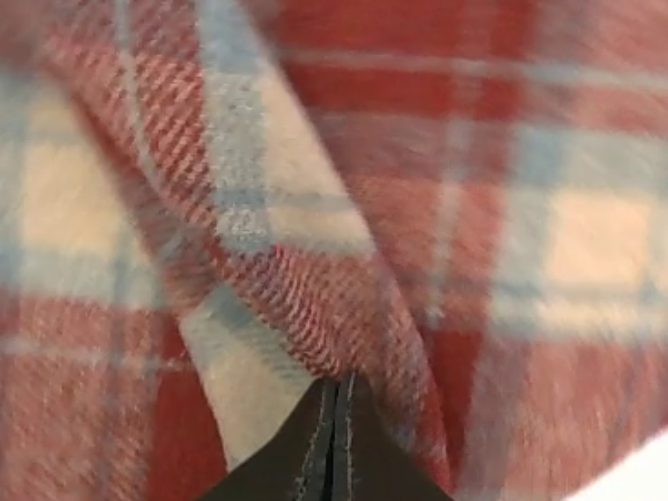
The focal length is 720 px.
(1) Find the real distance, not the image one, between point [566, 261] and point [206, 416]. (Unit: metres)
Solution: 0.081 metres
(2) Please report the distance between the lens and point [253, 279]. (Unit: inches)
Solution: 5.5 inches
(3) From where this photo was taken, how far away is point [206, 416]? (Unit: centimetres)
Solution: 14.6 centimetres
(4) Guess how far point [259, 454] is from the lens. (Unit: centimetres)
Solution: 9.8 centimetres
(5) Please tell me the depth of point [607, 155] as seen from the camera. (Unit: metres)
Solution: 0.146 metres
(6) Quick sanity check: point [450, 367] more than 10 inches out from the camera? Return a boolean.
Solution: False
